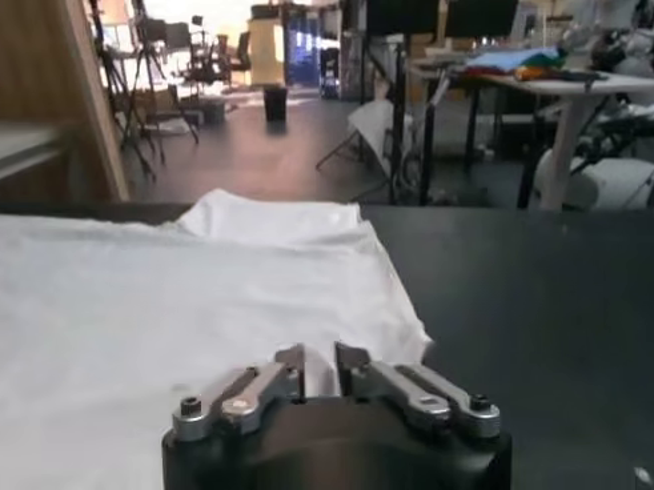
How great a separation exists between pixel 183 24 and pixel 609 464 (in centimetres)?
635.1

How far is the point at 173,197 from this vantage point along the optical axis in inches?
114.04

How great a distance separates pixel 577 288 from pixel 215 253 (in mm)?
301

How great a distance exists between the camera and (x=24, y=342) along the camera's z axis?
0.289 metres

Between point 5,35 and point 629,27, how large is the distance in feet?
8.523

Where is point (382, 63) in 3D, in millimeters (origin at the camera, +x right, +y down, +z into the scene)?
(431, -1419, 3475)

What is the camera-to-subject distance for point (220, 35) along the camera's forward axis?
5.699 metres

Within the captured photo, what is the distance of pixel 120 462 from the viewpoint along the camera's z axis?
0.209m

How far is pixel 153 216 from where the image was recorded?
1.583ft

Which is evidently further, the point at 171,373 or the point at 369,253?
the point at 369,253

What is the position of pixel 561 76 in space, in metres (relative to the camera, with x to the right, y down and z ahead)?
(0.708, -0.510, 1.373)

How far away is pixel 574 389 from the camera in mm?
255

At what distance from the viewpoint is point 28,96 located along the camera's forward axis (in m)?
1.242

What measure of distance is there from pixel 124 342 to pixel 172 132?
4.643 metres

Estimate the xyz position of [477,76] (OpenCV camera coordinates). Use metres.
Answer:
(0.556, -0.625, 1.669)

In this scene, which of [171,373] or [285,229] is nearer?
[171,373]

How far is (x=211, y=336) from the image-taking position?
297 mm

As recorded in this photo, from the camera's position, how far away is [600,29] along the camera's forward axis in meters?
2.274

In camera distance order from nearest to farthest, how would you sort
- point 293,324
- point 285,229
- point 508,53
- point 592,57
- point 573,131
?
point 293,324, point 285,229, point 573,131, point 508,53, point 592,57

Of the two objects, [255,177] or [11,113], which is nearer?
[11,113]

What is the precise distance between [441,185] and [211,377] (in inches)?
110.45

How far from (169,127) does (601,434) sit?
16.337 feet

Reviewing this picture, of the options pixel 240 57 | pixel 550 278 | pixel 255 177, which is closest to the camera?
pixel 550 278
